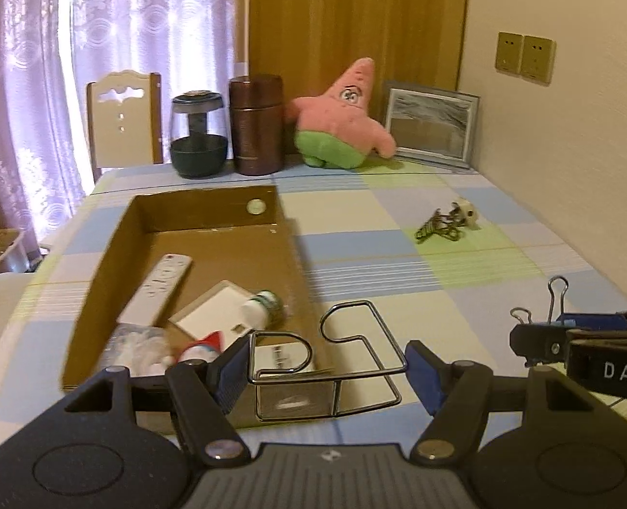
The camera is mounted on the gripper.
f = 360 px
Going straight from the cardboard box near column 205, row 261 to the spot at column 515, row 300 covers 15.6 inches.
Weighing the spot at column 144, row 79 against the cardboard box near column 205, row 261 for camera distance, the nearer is the cardboard box near column 205, row 261.
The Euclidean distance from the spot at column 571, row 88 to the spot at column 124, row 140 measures 55.1 inches.
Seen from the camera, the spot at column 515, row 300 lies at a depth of 15.6 inches.
